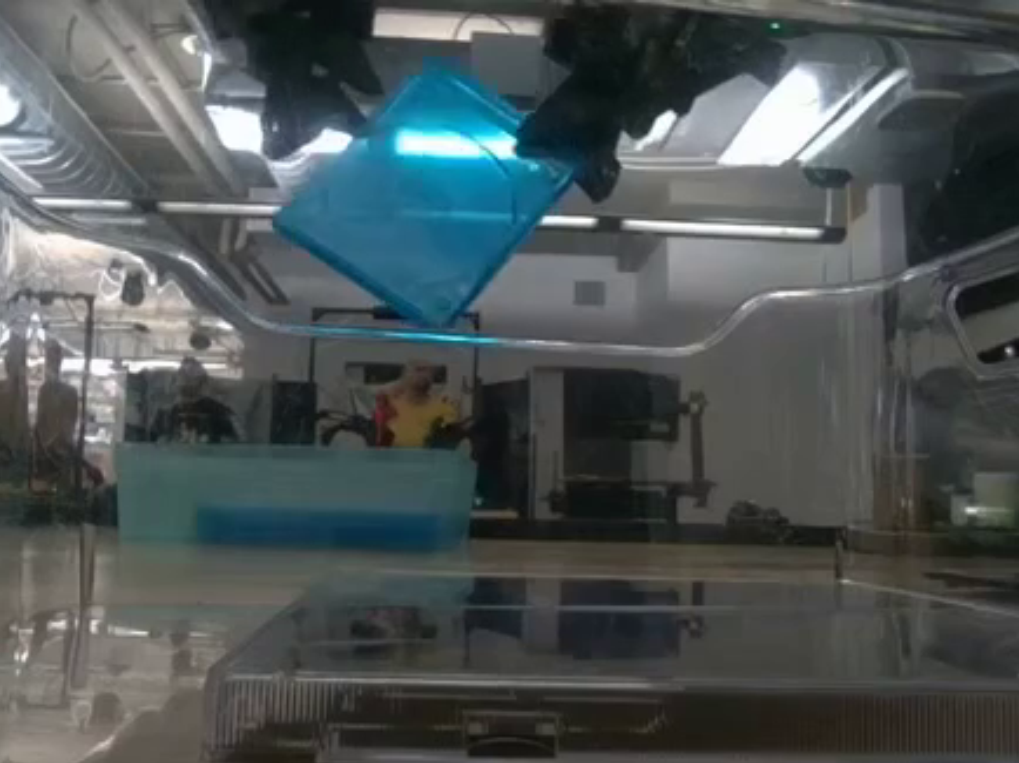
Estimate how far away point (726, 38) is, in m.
0.55
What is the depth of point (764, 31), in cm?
55.5
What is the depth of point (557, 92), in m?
0.52
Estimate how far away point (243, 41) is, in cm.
54.6
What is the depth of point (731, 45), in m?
0.55
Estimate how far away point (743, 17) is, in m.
0.55
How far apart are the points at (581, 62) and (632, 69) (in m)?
0.04
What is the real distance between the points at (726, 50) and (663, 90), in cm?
6.9
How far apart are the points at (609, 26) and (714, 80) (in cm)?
8.9
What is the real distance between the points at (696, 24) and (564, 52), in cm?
9.5
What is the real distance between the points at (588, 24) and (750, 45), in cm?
12.1
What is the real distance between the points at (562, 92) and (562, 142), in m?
0.03
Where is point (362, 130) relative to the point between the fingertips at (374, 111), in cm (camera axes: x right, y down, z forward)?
-1.0, 0.9, 1.1
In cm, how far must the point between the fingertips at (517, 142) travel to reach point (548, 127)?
2.3
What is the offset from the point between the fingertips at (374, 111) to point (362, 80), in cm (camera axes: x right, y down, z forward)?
-0.6, -1.2, -2.0
